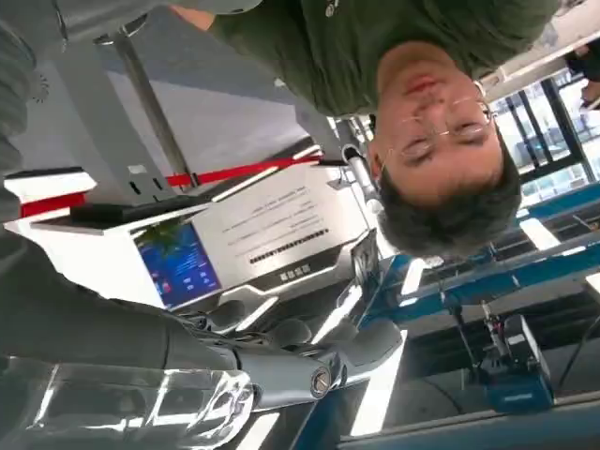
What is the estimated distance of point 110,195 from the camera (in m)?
1.213

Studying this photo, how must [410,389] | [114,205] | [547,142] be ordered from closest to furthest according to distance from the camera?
[114,205], [410,389], [547,142]

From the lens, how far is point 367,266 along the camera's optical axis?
4.877 m

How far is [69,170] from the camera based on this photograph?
3056 millimetres

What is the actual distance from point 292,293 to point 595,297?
387.8 centimetres

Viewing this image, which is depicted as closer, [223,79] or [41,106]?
[41,106]

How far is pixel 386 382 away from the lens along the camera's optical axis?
2.698 m

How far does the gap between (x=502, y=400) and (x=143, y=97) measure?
2.069 m

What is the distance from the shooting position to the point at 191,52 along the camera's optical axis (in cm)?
237.8

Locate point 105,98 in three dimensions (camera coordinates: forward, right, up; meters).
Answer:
(1.295, -0.628, 0.407)

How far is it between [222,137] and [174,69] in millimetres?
1585

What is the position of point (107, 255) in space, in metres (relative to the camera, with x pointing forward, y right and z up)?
(3.164, -1.521, -0.241)

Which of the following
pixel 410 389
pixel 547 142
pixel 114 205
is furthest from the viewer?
pixel 547 142

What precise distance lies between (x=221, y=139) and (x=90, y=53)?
279.0 cm

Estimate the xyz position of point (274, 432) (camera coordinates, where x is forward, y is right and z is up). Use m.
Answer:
(2.693, -0.175, -1.399)

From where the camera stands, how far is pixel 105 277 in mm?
3078

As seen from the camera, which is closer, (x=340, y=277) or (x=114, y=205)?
(x=114, y=205)

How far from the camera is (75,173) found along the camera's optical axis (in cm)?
308.6

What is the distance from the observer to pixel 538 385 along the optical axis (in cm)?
166.4

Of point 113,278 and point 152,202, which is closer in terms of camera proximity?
point 152,202

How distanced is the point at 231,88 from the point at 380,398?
2450 millimetres

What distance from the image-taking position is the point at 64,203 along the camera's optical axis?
51.45 inches

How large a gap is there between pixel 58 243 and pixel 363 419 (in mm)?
2391
